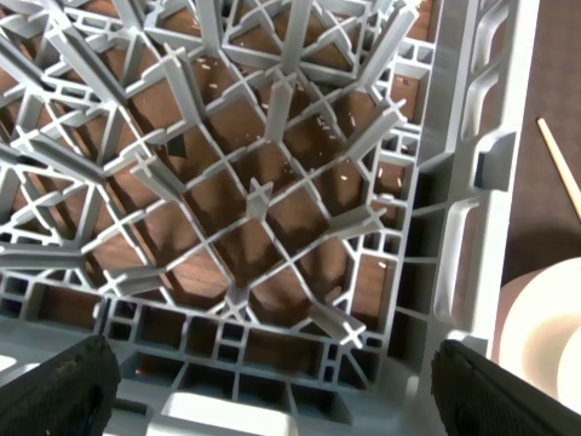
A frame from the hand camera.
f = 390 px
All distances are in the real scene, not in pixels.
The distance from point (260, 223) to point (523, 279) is 165 mm.
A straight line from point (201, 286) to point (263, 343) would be 54 mm long.
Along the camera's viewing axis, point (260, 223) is 259 mm out.
